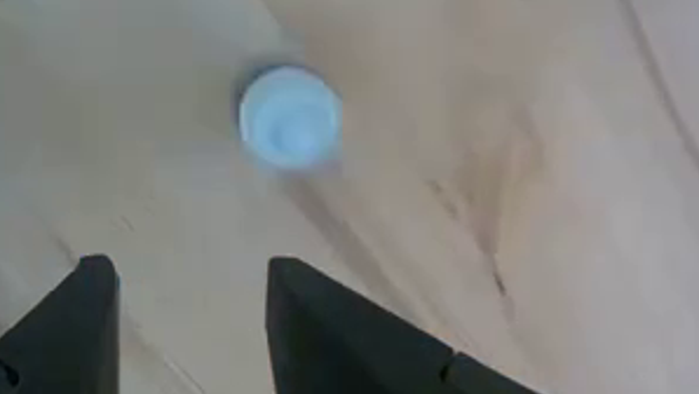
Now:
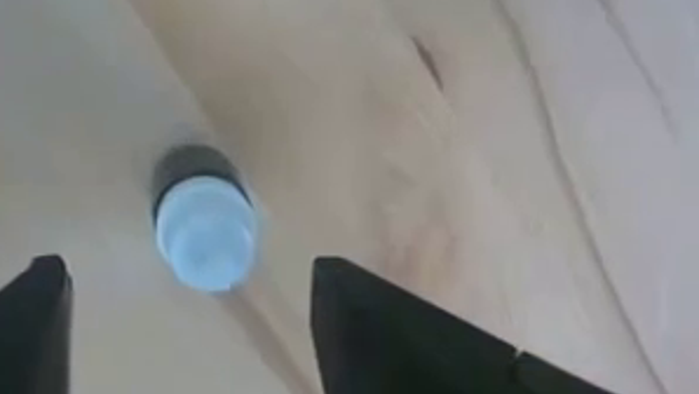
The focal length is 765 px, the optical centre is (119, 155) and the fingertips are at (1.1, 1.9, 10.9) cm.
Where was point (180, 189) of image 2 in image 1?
[264, 79]
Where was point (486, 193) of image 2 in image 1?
[571, 93]
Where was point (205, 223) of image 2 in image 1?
[291, 104]
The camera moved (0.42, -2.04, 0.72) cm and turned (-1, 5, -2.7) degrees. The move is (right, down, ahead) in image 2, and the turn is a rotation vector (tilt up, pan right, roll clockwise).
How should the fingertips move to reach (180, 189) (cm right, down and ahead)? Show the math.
In image 1: (264, 79)
Lens distortion: small
Without the rotation = (264, 79) rotated by (1, -5, 2.7) degrees = (200, 72)
Shift in y = 72 − 189 = -117 px
Pixels from centre = 72 − 155 = -83 px
Depth = (focal length × move down − pixels from centre × move ahead) ÷ shift = (765 × (-2.04) − (-83) × 0.72) ÷ (-117) = (-1560.6 − (-59.76)) ÷ (-117) = -1500.84 ÷ (-117) = 12.8 cm
Right of the camera = (x − centre x) × depth ÷ focal length = (180 − 119) × 12.8 ÷ 765 = 1.0 cm
Down from the camera = (y − centre y) × depth ÷ focal length = (189 − 155) × 12.8 ÷ 765 = 0.6 cm
From the fingertips = (right, down, depth) − fingertips = (1.0, 0.6, 12.8) − (1.1, 1.9, 10.9) = (-0.1, -1.3, 1.9) cm
Between the fingers? no
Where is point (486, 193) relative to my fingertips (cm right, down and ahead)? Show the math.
In image 1: (571, 93)
Lens distortion: small
Without the rotation = (571, 93) rotated by (1, -5, 2.7) degrees = (488, 102)
Shift in y = 102 − 193 = -91 px
Pixels from centre = 102 − 155 = -53 px
Depth = (focal length × move down − pixels from centre × move ahead) ÷ shift = (765 × (-2.04) − (-53) × 0.72) ÷ (-91) = (-1560.6 − (-38.16)) ÷ (-91) = -1522.44 ÷ (-91) = 16.7 cm
Right of the camera = (x − centre x) × depth ÷ focal length = (486 − 119) × 16.7 ÷ 765 = 8.0 cm
Down from the camera = (y − centre y) × depth ÷ focal length = (193 − 155) × 16.7 ÷ 765 = 0.8 cm
From the fingertips = (right, down, depth) − fingertips = (8.0, 0.8, 16.7) − (1.1, 1.9, 10.9) = (6.9, -1.1, 5.8) cm
Between the fingers? no
